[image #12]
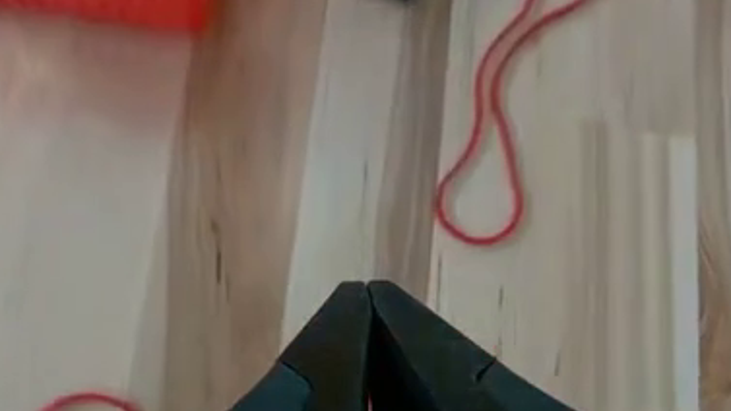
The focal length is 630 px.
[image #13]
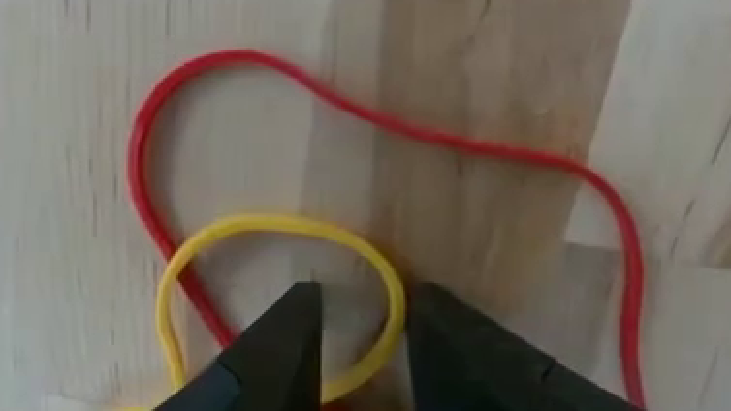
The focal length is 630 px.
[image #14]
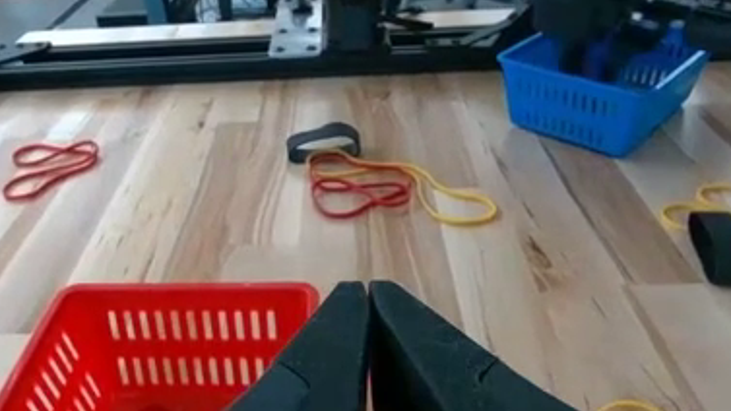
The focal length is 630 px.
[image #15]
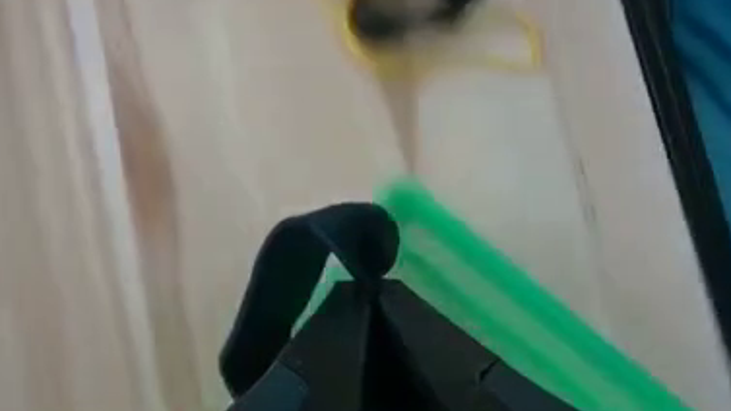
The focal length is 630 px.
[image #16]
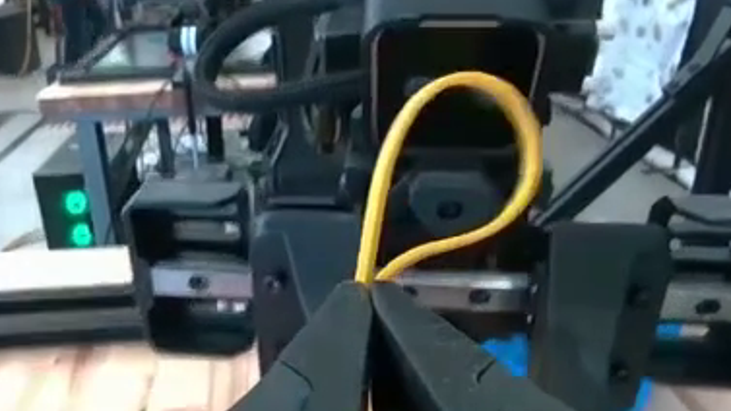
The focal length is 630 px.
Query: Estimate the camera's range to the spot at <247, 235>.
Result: about 18.3 centimeters
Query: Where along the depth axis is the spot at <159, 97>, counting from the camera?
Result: about 146.9 centimeters
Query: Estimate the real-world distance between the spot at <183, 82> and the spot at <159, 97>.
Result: about 6.7 centimeters
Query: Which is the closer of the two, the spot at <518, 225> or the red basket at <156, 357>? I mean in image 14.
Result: the red basket at <156, 357>
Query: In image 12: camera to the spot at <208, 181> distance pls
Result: about 20.1 centimeters
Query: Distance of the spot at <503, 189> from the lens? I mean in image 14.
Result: about 43.2 centimeters
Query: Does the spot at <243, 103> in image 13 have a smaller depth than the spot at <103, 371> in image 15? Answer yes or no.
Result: yes
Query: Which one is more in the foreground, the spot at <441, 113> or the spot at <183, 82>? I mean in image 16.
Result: the spot at <441, 113>
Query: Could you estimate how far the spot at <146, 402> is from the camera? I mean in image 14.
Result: about 27.7 centimeters
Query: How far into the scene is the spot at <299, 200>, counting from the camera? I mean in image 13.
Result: about 10.4 centimeters
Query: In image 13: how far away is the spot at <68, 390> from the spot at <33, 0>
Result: about 7.1 centimeters
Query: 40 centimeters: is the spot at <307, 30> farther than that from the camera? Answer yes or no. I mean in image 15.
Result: no
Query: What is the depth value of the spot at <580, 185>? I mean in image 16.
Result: about 54.0 centimeters
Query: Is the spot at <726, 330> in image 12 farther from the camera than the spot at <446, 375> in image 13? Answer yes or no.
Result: yes
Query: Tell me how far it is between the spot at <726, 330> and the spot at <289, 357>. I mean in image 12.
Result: about 18.5 centimeters
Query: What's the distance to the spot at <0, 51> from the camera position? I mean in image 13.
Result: about 9.7 centimeters
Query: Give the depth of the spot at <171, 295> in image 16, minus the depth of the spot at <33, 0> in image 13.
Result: 9.5 centimeters
